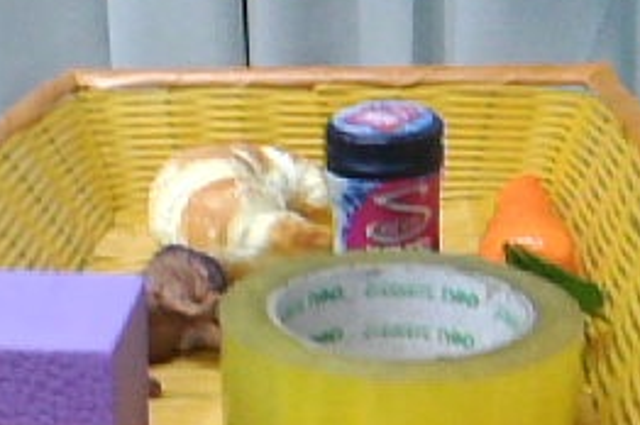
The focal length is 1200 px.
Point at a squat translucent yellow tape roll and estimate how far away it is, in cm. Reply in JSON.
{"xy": [377, 316], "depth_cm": 41.0}
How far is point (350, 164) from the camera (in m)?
0.471
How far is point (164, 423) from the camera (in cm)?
41.5
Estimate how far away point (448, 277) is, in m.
0.400
